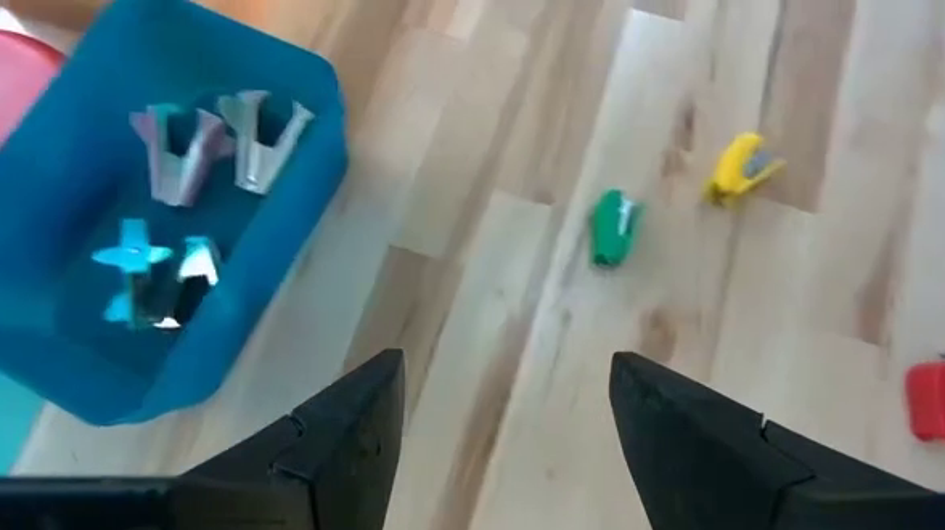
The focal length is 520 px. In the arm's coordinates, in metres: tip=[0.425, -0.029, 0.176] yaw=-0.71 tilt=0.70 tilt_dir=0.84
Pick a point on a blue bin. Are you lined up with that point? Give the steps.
Blue bin: at (164, 53)
Where the gripper would land if it went straight down: (478, 443)
Error right in the picture ≈ -0.174 m
Error up in the picture ≈ 0.204 m
Picture right, in the arm's axes = (cos(yaw), sin(yaw)) = (cos(-0.71), sin(-0.71)) = (0.758, -0.652)
Picture up, in the arm's axes = (-sin(yaw), cos(yaw)) = (0.652, 0.758)
Move = error right · picture right + error up · picture up = -0.174 · (0.758, -0.652) + 0.204 · (0.652, 0.758) = (0.001, 0.268) m
Goal = tip + move = (0.425, -0.029) + (0.001, 0.268) = (0.426, 0.239) m
Distance to move = √(0.001² + 0.268²) = 0.268 m
Lined up (within 0.02 m)? 0.268 ≥ 0.02, so no
